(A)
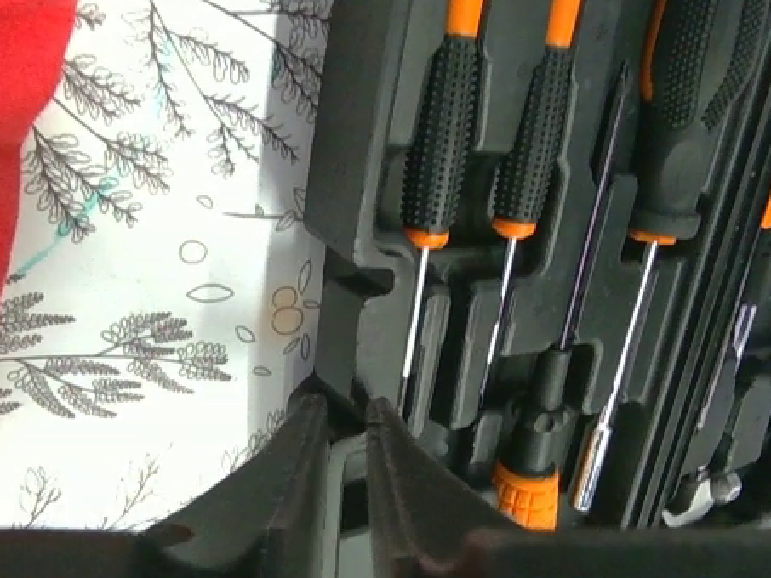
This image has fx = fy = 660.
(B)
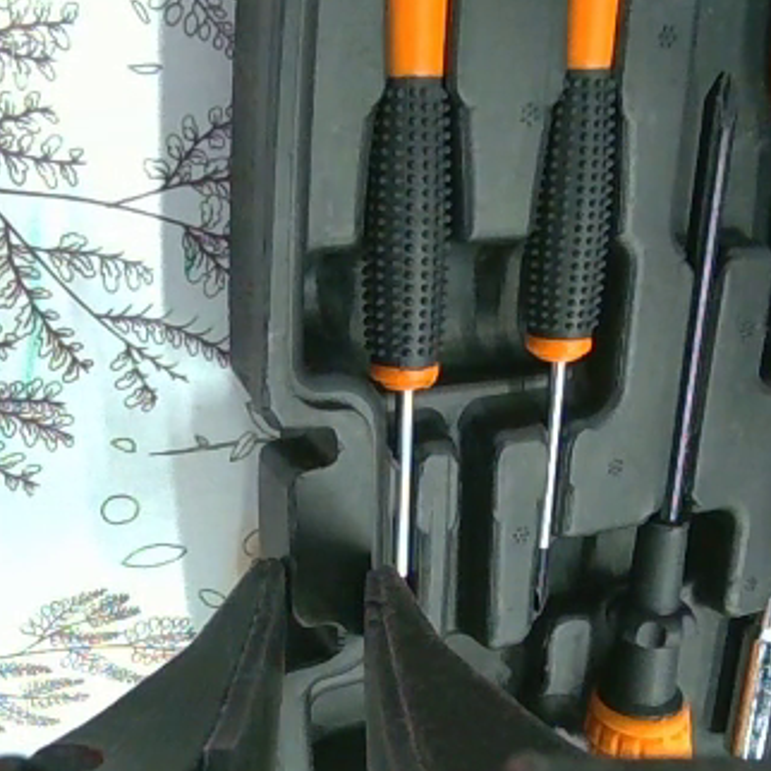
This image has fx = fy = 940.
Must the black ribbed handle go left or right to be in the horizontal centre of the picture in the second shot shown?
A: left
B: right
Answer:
A: left
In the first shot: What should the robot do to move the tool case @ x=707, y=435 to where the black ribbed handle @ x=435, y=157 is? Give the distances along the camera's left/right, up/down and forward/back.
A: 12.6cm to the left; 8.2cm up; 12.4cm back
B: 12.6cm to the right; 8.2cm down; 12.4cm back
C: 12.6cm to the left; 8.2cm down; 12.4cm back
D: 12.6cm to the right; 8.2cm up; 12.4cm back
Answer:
A: 12.6cm to the left; 8.2cm up; 12.4cm back
